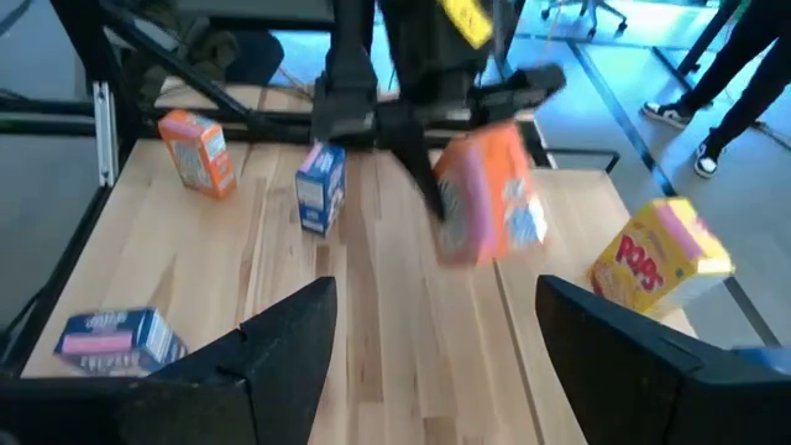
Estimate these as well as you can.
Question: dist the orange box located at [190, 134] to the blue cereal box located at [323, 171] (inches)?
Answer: In the real scene, the orange box located at [190, 134] and the blue cereal box located at [323, 171] are separated by 7.5in, point to point.

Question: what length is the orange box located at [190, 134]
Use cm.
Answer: The length of the orange box located at [190, 134] is about 13.8cm.

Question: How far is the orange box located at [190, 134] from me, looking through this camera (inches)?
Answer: Along the camera's viewing axis, the orange box located at [190, 134] is 21.3in out.

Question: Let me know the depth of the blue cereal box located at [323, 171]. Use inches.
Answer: The blue cereal box located at [323, 171] is at a depth of 20.8in.

